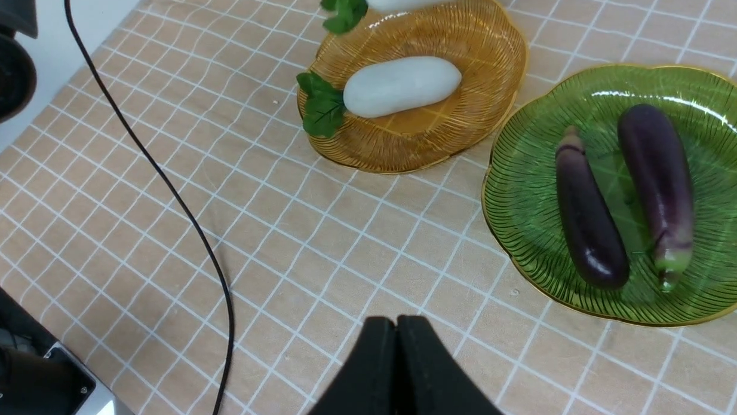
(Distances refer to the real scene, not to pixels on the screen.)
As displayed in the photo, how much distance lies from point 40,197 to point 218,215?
28.8 cm

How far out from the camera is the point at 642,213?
455 millimetres

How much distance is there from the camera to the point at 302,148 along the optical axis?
629 mm

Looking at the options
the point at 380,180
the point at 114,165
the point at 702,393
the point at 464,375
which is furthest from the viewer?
the point at 114,165

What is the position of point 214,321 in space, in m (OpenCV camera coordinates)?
(-0.158, 0.117, 0.558)

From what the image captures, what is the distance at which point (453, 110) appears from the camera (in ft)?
1.922

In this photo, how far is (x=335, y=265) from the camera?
0.544 meters

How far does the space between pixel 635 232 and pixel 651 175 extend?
52 millimetres

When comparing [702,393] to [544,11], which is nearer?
[702,393]

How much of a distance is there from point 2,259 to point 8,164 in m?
0.161

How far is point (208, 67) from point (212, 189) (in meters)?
0.202

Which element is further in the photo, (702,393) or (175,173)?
(175,173)

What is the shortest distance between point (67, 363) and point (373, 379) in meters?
0.606

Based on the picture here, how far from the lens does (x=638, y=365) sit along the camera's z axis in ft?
1.377

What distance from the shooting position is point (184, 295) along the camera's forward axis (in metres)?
0.585

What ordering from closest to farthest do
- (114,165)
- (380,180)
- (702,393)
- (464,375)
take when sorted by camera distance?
(464,375), (702,393), (380,180), (114,165)

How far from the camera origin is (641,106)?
0.479 m

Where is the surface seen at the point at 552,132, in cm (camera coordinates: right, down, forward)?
(17.7, -7.2, 52.0)

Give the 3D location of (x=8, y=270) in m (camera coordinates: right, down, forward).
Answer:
(-0.451, 0.079, 0.687)

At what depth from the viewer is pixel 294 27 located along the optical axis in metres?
0.731

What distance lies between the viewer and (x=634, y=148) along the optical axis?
0.465 metres

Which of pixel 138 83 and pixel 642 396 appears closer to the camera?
pixel 642 396

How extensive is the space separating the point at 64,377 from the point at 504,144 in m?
0.501
